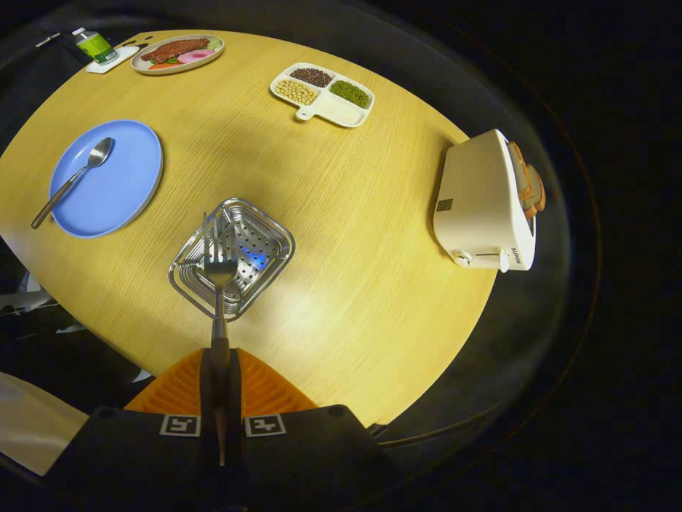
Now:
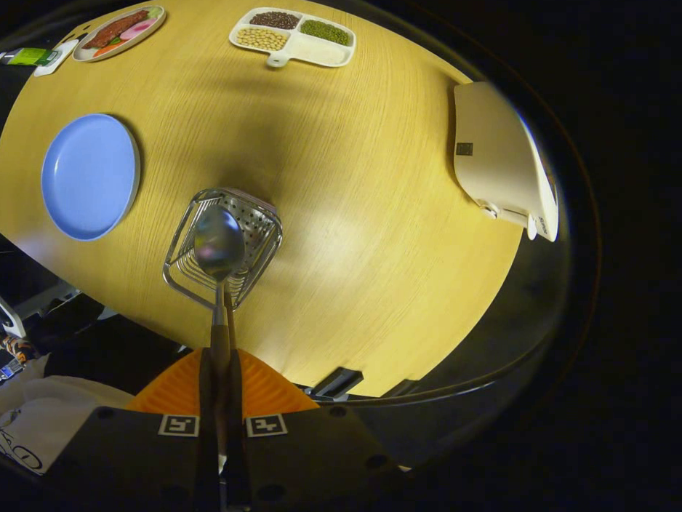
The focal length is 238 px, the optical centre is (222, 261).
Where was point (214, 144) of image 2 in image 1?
[232, 177]
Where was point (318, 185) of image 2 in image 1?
[316, 228]
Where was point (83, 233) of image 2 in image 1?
[79, 230]
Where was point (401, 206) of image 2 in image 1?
[385, 255]
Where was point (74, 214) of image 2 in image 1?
[75, 211]
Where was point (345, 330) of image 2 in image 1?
[320, 371]
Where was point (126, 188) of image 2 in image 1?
[142, 196]
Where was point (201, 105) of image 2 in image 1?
[230, 141]
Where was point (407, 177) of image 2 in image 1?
[392, 230]
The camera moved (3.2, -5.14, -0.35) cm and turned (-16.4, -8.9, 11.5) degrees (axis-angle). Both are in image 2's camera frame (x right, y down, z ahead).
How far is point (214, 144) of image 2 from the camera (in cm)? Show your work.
In image 1: (232, 177)
Lens distortion: too large to triangulate
Estimated depth: about 25.0 cm
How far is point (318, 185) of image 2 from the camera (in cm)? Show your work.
In image 1: (316, 228)
Lens distortion: too large to triangulate
Estimated depth: about 23.7 cm
